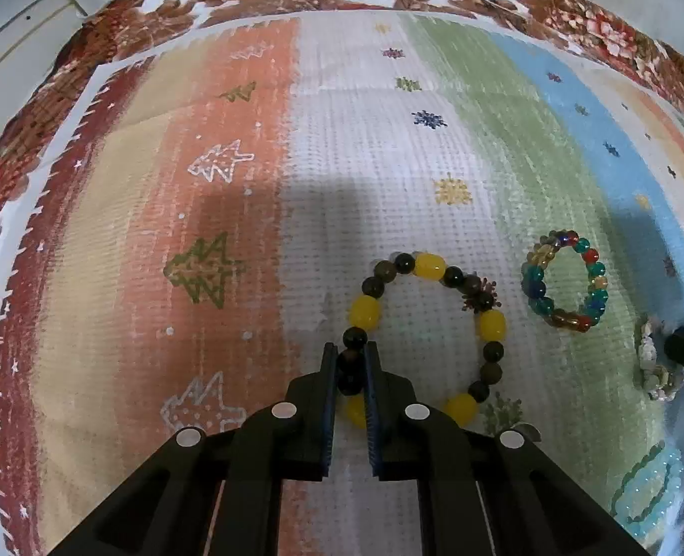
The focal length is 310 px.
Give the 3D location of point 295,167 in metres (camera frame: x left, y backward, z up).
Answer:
(0.026, -0.164, 0.062)

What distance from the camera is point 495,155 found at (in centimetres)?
17.0

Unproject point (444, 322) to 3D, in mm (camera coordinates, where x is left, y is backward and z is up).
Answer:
(-45, -130, -20)

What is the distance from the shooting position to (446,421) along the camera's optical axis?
0.067 metres

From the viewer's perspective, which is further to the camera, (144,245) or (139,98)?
(139,98)

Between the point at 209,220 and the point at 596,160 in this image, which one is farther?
the point at 596,160

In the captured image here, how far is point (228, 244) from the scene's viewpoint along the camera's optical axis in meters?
0.146

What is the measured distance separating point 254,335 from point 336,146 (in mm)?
116

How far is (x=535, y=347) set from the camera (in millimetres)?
124

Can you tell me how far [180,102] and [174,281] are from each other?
17.1 centimetres

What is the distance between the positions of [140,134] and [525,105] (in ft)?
1.053

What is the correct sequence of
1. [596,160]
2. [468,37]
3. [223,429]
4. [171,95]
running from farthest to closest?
[468,37] → [171,95] → [596,160] → [223,429]

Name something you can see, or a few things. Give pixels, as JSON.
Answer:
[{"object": "multicoloured glass bead bracelet", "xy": [564, 280]}, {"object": "teal bead string", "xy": [644, 488]}]

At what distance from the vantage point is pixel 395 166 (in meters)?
0.164

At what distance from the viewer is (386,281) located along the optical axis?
137 millimetres

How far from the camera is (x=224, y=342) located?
0.127 m

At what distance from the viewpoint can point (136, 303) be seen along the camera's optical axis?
0.439 ft

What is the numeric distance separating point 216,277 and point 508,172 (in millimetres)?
179
